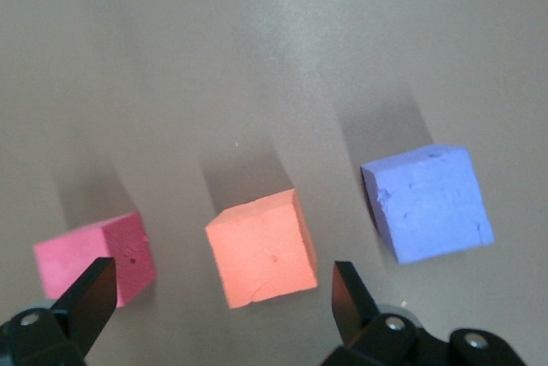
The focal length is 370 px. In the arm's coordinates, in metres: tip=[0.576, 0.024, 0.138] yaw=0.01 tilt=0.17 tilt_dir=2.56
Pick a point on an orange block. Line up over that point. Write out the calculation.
Orange block: at (262, 247)
Going straight down, the gripper lands at: (251, 234)
Gap right in the image ≈ 0.007 m
Gap up in the image ≈ -0.009 m
Image right, in the arm's axes = (cos(yaw), sin(yaw)) = (cos(0.01), sin(0.01)) = (1.000, 0.010)
Image up, in the arm's axes = (-sin(yaw), cos(yaw)) = (-0.010, 1.000)
Move = gap right * image right + gap up * image up = 0.007 * (1.000, 0.010) + (-0.009) * (-0.010, 1.000) = (0.007, -0.009) m
New position = tip + move = (0.576, 0.024) + (0.007, -0.009) = (0.583, 0.015) m
Distance to move = sqrt(0.007^2 + (-0.009)^2) = 0.011 m
Lined up to begin with (within 0.02 m)? 0.011 < 0.02, so yes
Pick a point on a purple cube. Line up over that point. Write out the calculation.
Purple cube: at (428, 202)
Going straight down, the gripper lands at: (251, 234)
Gap right in the image ≈ 0.113 m
Gap up in the image ≈ 0.024 m
Image right, in the arm's axes = (cos(yaw), sin(yaw)) = (cos(0.01), sin(0.01)) = (1.000, 0.010)
Image up, in the arm's axes = (-sin(yaw), cos(yaw)) = (-0.010, 1.000)
Move = gap right * image right + gap up * image up = 0.113 * (1.000, 0.010) + 0.024 * (-0.010, 1.000) = (0.113, 0.025) m
New position = tip + move = (0.576, 0.024) + (0.113, 0.025) = (0.689, 0.049) m
Distance to move = sqrt(0.113^2 + 0.025^2) = 0.116 m
Lined up to begin with (within 0.02 m)? 0.116 >= 0.02, so no
